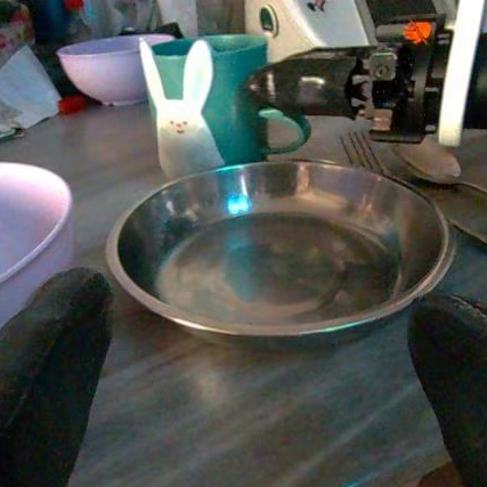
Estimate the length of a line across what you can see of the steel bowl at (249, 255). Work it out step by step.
True size ~ 14.9 cm
Opposite edges: (109, 265), (451, 243)
Size in pixels = sqrt((451 - 109)**2 + (265 - 243)**2) = 343 px
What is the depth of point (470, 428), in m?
0.078
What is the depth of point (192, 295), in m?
0.219
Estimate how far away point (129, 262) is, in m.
0.221
